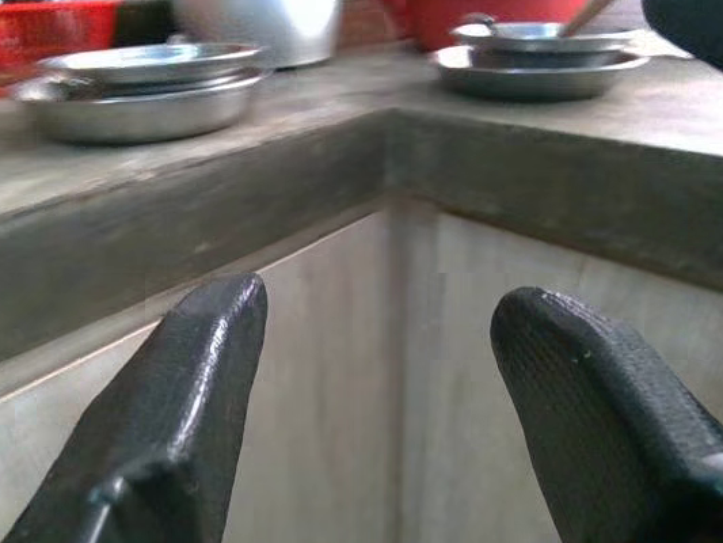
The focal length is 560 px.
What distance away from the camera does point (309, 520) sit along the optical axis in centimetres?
58.4

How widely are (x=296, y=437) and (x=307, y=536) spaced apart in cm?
15.3

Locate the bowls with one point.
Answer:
(139,76)

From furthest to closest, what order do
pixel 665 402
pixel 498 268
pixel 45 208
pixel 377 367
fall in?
pixel 377 367, pixel 498 268, pixel 45 208, pixel 665 402

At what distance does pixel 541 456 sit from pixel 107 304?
0.295 meters

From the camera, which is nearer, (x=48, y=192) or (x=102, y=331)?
(x=48, y=192)

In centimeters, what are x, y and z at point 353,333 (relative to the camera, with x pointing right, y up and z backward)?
(-0.8, -5.8, -52.5)

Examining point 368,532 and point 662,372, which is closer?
point 662,372

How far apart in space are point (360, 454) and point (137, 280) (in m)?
0.369

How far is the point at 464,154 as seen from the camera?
0.432m

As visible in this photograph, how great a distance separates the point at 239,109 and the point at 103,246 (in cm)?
14.9

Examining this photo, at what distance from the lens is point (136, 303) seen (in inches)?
13.25

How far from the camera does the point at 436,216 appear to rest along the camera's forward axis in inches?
19.31

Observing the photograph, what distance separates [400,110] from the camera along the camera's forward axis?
461mm

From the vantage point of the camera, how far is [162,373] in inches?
2.61

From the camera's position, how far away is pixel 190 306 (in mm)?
82

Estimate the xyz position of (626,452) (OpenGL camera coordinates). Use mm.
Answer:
(30, -20, -64)

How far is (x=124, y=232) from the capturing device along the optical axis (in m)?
0.313
